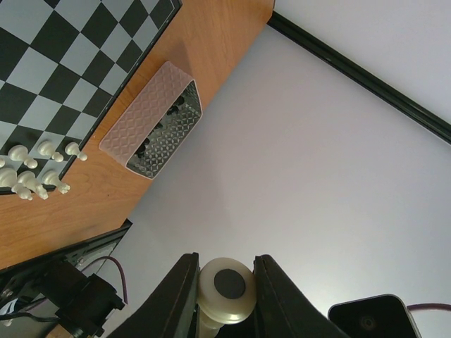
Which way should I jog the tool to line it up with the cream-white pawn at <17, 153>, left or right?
Left
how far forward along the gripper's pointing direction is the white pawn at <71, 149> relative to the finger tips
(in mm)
About 220 mm
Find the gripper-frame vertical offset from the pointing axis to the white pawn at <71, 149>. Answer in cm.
Down: 3.8 cm
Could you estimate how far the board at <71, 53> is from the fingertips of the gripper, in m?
About 0.239 m
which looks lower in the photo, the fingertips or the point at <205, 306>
The point at <205, 306>
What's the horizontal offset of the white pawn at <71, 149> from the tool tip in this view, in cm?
Left: 17.7 cm
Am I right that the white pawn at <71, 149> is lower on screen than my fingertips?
No
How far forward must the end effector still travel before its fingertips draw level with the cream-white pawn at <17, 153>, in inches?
About 6.1 in
